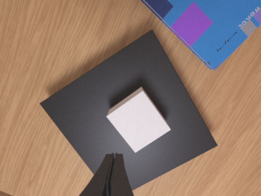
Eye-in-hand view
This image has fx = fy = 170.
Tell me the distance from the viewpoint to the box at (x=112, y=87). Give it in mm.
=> 193 mm from the camera.
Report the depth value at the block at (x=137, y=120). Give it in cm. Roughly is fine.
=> Looks like 17 cm.
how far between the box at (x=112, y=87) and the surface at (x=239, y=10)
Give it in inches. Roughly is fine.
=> Around 6 in, point to point.
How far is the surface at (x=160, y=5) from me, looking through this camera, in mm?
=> That's 188 mm.
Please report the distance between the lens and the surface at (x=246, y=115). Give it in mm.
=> Looks like 226 mm.
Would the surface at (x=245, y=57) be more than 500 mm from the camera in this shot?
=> No.
